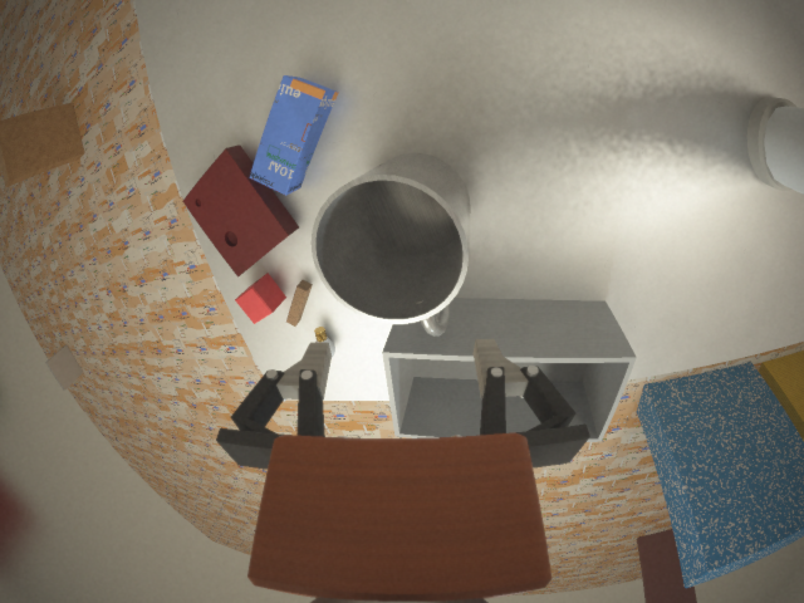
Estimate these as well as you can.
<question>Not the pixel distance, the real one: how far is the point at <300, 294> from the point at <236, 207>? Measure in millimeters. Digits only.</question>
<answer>106</answer>
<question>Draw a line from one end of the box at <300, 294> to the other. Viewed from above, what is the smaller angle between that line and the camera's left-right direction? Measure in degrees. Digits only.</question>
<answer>65</answer>
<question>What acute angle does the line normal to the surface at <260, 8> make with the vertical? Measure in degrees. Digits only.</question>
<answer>0</answer>
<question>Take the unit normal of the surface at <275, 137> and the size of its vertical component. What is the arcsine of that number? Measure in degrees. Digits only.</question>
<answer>90</answer>
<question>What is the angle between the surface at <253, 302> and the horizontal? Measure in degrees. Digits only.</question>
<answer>1</answer>
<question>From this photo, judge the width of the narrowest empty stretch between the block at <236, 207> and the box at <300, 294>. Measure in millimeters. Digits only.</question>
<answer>43</answer>
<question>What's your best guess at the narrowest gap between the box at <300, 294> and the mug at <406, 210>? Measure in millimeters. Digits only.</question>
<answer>88</answer>
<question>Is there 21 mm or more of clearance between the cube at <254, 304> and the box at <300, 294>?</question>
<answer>No</answer>
